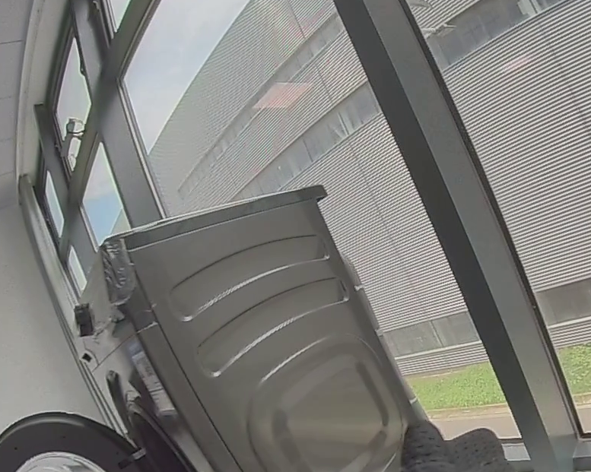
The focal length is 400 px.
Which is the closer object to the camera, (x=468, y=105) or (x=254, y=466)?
(x=254, y=466)

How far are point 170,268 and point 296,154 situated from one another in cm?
70.4

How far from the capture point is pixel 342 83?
0.99 m

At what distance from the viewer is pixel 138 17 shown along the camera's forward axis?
1770 millimetres

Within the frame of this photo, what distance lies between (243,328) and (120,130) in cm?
178.5

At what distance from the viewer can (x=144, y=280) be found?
21.04 inches

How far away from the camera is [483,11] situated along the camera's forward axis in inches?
26.56

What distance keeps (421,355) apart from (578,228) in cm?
55.5

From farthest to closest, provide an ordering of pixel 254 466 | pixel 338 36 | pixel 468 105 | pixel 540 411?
1. pixel 338 36
2. pixel 468 105
3. pixel 540 411
4. pixel 254 466

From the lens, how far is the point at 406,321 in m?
1.01

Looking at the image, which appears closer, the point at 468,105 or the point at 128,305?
the point at 128,305

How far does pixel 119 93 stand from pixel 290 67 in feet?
4.43

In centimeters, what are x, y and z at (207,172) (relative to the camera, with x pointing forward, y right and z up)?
(161.0, -34.7, 24.5)

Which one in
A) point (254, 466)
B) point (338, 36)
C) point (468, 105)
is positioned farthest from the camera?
point (338, 36)

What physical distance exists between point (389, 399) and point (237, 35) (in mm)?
1186

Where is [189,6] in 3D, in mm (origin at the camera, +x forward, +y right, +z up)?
(1483, -450, 867)

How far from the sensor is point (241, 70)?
1.30 metres

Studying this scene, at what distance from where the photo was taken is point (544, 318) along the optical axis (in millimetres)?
730

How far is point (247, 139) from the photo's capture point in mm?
1355

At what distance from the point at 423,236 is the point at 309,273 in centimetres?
35.2

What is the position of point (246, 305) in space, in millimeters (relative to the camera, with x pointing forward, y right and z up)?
(604, -75, -101)

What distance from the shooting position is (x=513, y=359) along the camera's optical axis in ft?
2.15

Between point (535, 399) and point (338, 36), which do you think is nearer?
point (535, 399)
